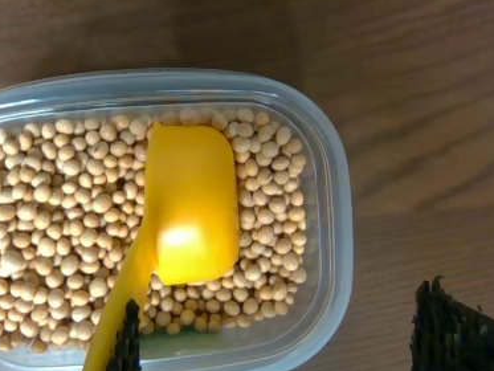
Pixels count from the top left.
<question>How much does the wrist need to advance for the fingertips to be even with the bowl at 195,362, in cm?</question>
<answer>5.3</answer>
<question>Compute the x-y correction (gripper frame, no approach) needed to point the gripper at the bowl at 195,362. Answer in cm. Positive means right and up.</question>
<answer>(0.3, -6.1)</answer>
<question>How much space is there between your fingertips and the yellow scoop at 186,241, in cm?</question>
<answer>6.0</answer>
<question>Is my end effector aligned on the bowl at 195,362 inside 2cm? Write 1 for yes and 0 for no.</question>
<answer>0</answer>
